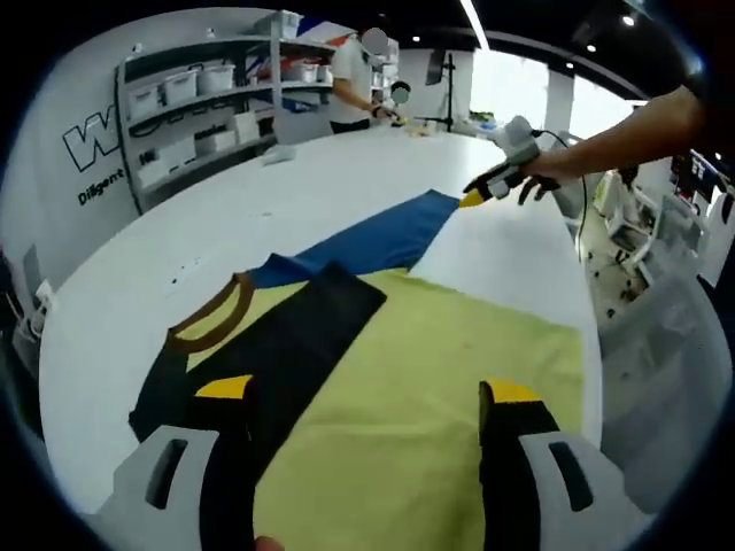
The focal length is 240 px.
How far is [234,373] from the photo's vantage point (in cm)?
18.9

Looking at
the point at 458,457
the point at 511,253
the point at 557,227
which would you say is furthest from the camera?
the point at 557,227

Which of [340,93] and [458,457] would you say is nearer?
[458,457]

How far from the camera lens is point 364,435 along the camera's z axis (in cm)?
15.7

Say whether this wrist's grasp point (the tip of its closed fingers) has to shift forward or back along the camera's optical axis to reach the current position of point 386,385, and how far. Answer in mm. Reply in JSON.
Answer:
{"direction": "forward", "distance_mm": 67}

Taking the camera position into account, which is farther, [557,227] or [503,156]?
[503,156]

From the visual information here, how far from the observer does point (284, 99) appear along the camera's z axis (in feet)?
8.09

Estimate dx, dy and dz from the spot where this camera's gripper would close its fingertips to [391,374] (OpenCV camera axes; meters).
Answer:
(0.019, 0.036, 0.075)

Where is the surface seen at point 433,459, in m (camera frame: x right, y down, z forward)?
(0.046, 0.138, 0.139)

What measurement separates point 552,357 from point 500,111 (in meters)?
5.82

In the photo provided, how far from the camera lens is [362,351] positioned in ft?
0.71

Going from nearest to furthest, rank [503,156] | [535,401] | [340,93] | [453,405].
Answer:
[535,401] → [453,405] → [503,156] → [340,93]

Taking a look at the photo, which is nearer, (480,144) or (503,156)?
(503,156)

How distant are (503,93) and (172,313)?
607.4 centimetres

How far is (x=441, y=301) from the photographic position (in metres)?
0.27

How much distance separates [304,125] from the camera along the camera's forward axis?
1230mm

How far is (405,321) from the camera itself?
245 millimetres

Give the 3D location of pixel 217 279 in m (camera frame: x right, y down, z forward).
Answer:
(-0.219, 0.007, 0.296)

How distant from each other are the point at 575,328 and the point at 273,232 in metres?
0.48

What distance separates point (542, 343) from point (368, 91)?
1.68 meters

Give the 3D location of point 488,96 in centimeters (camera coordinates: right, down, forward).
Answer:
(255.4, -390.2, 385.3)

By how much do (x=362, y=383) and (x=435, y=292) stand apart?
139 mm

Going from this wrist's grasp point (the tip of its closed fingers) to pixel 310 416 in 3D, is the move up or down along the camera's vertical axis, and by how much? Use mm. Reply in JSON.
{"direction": "down", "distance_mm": 63}

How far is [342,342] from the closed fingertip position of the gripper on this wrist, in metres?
0.10

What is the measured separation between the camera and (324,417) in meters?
0.17

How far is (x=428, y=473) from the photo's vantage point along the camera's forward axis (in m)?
0.13

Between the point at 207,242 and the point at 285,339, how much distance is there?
290mm
